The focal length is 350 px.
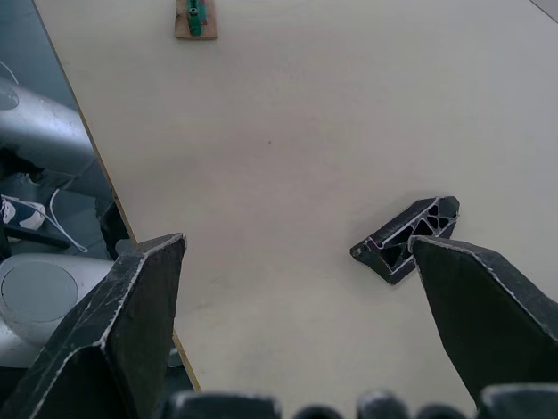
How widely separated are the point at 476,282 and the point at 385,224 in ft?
0.424

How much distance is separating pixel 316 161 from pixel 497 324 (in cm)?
15.6

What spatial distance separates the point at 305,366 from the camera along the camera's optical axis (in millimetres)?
160

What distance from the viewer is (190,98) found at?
0.751ft

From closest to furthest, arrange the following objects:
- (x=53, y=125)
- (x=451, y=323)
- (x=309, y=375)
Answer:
(x=451, y=323), (x=309, y=375), (x=53, y=125)

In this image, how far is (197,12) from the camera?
0.259 m

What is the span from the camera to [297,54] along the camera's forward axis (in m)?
0.257

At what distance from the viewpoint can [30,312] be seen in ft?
1.009

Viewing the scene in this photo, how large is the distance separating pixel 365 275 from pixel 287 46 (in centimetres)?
17.8

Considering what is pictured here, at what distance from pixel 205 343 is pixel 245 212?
0.071 meters

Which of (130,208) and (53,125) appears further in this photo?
(53,125)

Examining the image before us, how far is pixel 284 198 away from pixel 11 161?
354mm

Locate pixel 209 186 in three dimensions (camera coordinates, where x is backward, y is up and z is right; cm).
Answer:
(-20.1, 1.3, -4.0)

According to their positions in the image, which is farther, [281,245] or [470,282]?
[281,245]

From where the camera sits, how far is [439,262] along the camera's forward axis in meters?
0.086

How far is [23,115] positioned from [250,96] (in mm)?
290

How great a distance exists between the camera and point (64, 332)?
59 mm

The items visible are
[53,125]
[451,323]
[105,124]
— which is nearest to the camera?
[451,323]

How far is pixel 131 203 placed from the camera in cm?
19.2

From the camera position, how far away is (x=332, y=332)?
0.168 m

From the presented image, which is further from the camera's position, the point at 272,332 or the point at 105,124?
the point at 105,124

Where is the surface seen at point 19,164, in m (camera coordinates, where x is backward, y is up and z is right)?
(-0.393, 0.051, -0.294)

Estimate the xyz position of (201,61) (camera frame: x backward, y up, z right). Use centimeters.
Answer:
(-24.5, 10.5, -5.5)
